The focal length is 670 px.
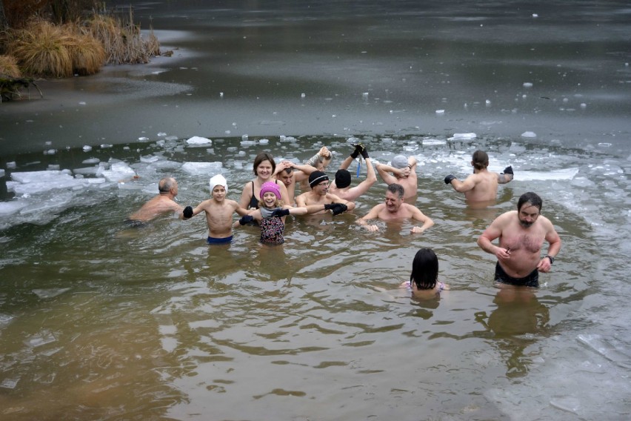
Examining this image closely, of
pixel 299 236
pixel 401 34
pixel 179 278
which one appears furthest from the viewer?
pixel 401 34

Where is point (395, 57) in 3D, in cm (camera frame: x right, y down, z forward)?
(238, -457, 2012)

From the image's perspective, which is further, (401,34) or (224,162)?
(401,34)

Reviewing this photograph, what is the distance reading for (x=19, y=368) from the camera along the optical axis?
566cm

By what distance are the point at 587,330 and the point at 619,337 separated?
0.27 meters

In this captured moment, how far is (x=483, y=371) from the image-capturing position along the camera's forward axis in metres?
5.57

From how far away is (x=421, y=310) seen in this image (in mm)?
6707

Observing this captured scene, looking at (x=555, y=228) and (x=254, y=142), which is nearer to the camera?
(x=555, y=228)

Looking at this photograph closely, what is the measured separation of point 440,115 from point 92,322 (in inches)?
368

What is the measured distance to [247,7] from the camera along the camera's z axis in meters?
35.7

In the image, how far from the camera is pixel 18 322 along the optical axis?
6434 millimetres

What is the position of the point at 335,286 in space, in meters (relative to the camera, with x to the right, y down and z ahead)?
(0.21, 0.82, 7.30)

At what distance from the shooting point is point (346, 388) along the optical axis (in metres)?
5.35

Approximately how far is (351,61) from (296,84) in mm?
3266

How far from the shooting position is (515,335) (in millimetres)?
6184

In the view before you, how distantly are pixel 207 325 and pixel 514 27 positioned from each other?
71.3 feet

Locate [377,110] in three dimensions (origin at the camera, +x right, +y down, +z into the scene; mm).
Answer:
(1328, -2139, 14453)

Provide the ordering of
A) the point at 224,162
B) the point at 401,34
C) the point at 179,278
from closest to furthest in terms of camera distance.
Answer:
the point at 179,278 → the point at 224,162 → the point at 401,34

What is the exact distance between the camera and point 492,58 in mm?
19203

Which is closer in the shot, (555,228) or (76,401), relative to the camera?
(76,401)

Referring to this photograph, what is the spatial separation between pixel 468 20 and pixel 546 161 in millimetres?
17713

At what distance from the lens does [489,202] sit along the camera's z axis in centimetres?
972

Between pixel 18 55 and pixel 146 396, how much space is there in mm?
15242
